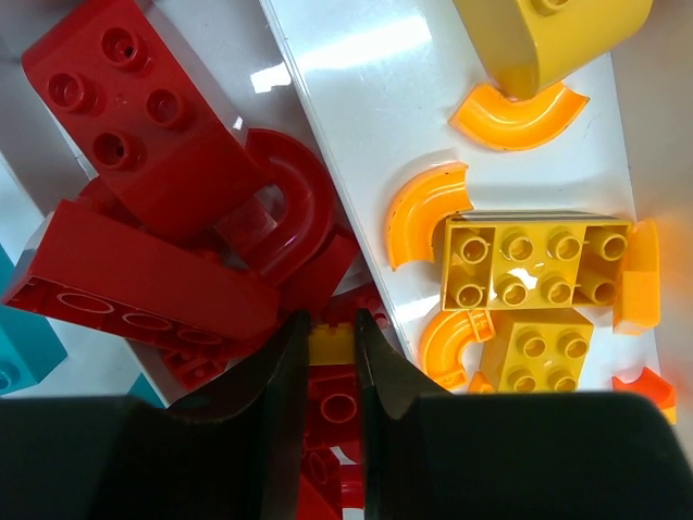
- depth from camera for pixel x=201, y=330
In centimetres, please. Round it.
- Maybe 12 centimetres.
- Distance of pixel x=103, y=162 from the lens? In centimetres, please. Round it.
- It's 10 centimetres away.
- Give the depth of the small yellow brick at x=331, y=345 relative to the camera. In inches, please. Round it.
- The small yellow brick at x=331, y=345 sits about 6 inches away.
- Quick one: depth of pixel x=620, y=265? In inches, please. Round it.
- Looks like 6 inches.
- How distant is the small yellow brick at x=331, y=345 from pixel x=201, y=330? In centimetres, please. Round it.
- Close to 4 centimetres.
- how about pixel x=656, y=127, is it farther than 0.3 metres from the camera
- no
